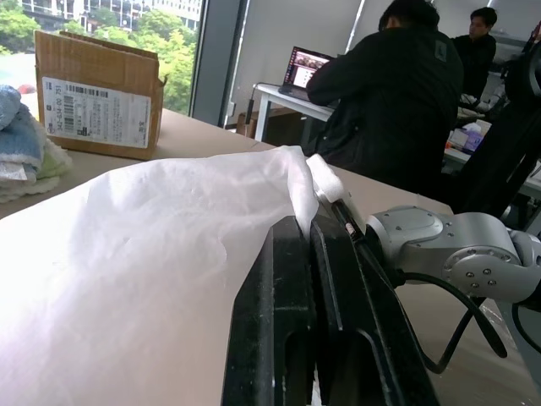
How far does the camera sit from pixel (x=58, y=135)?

Roughly 40.3 centimetres

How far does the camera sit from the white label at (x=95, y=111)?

Roughly 39.8 centimetres

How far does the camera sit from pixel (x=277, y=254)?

Roughly 7.0 centimetres

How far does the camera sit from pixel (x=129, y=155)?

Roughly 43.4 centimetres

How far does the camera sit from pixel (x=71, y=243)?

Roughly 11.0 centimetres

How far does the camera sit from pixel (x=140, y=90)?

Roughly 39.8 centimetres

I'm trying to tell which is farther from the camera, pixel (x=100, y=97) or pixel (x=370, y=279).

Pixel (x=100, y=97)

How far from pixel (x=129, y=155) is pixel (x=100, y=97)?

Roughly 7.8 centimetres

